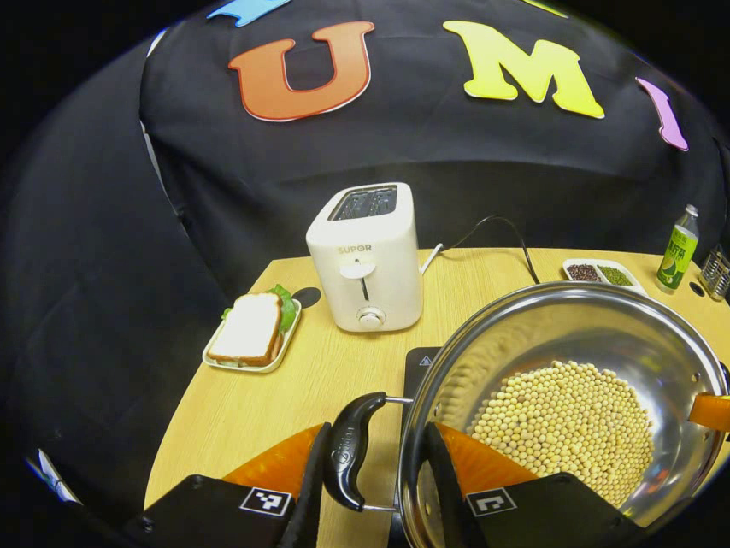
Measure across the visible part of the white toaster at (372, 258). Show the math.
Real span ≈ 10.9 cm
Endpoints: (315, 267), (417, 252)
Span in the image = sqrt((417 - 315)^2 + (267 - 252)^2) = 103 px
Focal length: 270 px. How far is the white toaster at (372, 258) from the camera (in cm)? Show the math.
Distance from the camera = focal length * real span / span in the image = 270 * 10.9 / 103 = 28.6 cm
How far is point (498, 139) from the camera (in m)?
0.382
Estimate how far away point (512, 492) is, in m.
0.065
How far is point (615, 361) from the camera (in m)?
0.184
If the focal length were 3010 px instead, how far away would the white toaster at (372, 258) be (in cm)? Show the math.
Distance from the camera = focal length * real span / span in the image = 3010 * 10.9 / 103 = 318.5 cm
